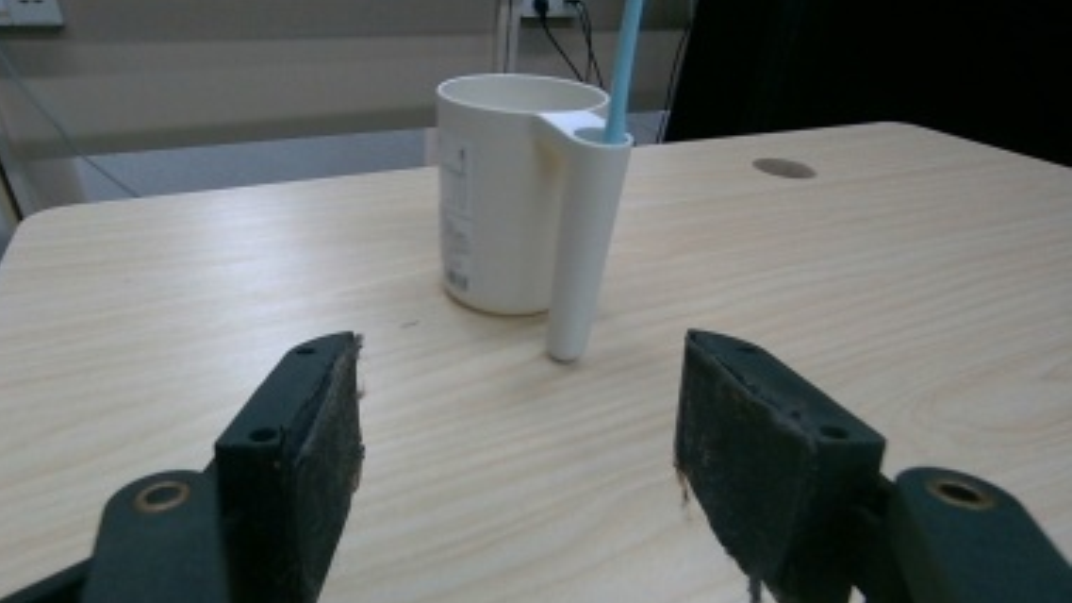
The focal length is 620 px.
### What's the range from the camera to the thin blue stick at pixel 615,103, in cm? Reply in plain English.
The range from the camera to the thin blue stick at pixel 615,103 is 21cm.

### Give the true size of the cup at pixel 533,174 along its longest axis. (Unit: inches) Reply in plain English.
The longest visible dimension of the cup at pixel 533,174 is 5in.

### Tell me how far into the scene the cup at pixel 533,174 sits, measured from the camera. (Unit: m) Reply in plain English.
The range from the camera to the cup at pixel 533,174 is 0.25m.

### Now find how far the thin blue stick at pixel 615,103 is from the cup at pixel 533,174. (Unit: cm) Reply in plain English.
As the crow flies, the cup at pixel 533,174 to the thin blue stick at pixel 615,103 is 5cm.

